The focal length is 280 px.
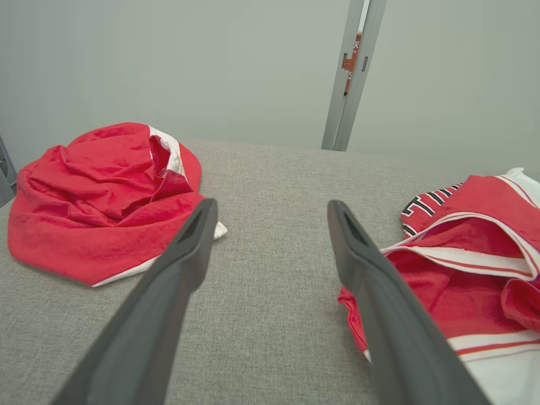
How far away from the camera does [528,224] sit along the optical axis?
23.7cm

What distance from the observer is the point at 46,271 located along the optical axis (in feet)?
0.72

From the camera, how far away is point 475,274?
23.3cm

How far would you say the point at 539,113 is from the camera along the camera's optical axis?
738mm

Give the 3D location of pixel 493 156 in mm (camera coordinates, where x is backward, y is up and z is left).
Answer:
(-811, 138, -662)

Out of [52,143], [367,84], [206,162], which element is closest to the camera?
[206,162]

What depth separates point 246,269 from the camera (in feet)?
0.78

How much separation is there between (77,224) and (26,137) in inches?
30.96

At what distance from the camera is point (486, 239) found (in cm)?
23.4

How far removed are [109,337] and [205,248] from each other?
37 millimetres

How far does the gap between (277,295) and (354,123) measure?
0.65 metres

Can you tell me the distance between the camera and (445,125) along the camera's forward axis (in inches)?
29.89

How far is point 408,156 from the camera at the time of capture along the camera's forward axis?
2.656 feet

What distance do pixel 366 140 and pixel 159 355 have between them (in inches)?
31.95

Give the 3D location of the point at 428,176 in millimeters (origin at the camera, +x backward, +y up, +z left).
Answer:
(-421, 40, -242)

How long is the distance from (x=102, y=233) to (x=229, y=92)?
0.57 metres

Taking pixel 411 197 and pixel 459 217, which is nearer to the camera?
pixel 459 217

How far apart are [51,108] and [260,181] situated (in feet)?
2.41

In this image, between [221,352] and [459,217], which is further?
[459,217]

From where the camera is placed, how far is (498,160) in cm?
81.9

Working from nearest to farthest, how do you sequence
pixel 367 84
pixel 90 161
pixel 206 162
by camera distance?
pixel 90 161 → pixel 206 162 → pixel 367 84

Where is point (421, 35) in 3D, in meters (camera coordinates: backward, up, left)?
(-0.636, 0.396, -0.359)

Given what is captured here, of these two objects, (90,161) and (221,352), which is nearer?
(221,352)
